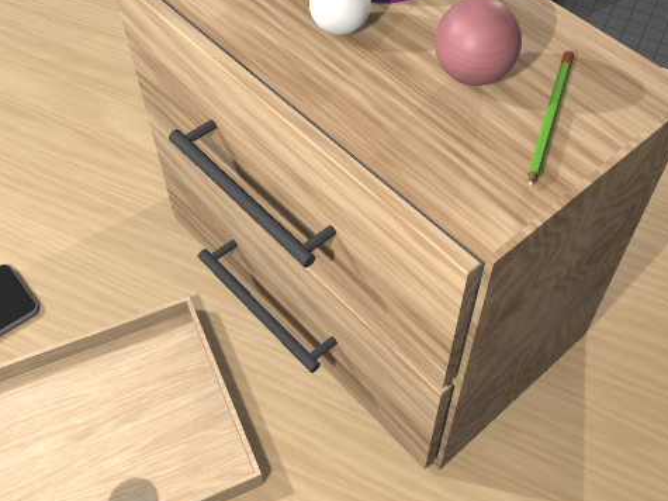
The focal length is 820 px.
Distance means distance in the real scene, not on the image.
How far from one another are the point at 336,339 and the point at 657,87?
0.325 m

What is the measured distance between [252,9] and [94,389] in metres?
0.384

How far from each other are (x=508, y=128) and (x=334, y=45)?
0.139 metres

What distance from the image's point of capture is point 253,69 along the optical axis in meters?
0.565

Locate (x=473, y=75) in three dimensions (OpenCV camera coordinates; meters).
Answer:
(0.089, -0.112, 0.522)

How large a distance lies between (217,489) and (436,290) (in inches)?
11.72

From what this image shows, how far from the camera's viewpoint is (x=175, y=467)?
724 millimetres

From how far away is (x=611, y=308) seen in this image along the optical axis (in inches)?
32.25

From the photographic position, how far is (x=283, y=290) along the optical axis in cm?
74.0

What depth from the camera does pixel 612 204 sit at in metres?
0.565

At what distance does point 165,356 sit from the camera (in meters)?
0.789

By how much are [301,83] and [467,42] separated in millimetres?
115

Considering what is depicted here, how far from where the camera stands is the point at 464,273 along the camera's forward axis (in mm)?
473

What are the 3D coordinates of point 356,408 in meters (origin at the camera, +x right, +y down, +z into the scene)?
(0.021, 0.146, 0.758)

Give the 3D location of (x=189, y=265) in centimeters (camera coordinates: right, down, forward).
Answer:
(-15.0, 1.5, 85.5)

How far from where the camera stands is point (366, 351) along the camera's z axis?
2.180 feet

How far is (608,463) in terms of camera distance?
2.376ft
